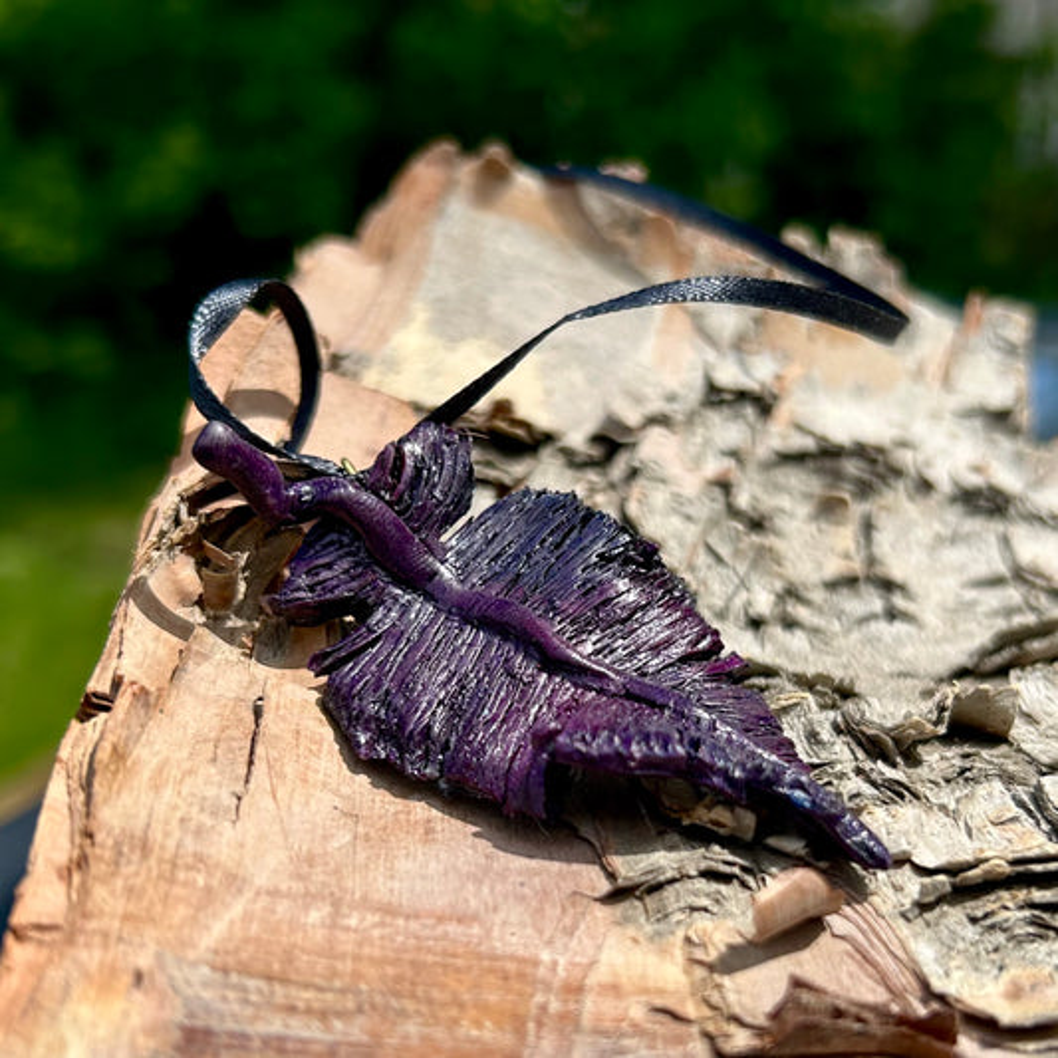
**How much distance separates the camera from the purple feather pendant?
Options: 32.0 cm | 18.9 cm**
18.9 cm

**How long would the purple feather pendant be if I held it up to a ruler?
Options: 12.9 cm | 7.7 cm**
7.7 cm

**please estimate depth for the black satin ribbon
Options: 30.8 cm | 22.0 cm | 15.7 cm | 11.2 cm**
22.0 cm

